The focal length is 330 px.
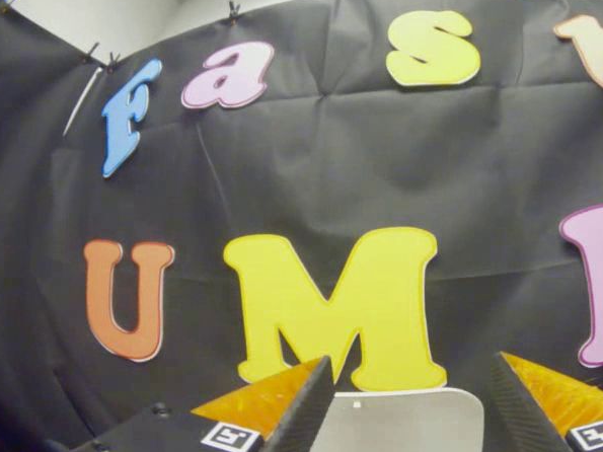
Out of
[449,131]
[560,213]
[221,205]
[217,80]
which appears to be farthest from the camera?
[217,80]

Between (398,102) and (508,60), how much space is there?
0.259m

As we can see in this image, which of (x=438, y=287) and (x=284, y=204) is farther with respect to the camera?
(x=284, y=204)

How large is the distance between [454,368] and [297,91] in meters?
0.613

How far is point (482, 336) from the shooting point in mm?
387

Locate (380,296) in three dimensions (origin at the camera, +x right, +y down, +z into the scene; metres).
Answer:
(0.111, 0.118, 0.455)

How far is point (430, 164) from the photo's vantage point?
480mm

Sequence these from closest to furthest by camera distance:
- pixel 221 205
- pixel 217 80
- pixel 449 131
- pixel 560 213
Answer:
pixel 560 213, pixel 449 131, pixel 221 205, pixel 217 80

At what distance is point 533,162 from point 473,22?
0.409 m

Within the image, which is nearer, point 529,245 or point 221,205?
point 529,245

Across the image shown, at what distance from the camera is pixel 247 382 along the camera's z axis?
496 mm

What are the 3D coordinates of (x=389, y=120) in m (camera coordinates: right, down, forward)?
(0.144, -0.209, 0.520)

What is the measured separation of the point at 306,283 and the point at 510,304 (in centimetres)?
30.7

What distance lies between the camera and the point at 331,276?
0.486m

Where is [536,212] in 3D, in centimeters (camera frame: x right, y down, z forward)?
(34.9, -2.2, 39.5)

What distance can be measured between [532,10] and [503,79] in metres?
0.293

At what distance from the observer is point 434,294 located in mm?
429

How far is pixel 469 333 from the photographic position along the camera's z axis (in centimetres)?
39.6

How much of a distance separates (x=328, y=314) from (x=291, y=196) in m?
0.219

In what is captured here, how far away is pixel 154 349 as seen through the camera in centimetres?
56.5

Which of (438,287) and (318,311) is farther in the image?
(318,311)

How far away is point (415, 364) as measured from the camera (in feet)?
1.375

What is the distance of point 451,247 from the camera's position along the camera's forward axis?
43.4 centimetres
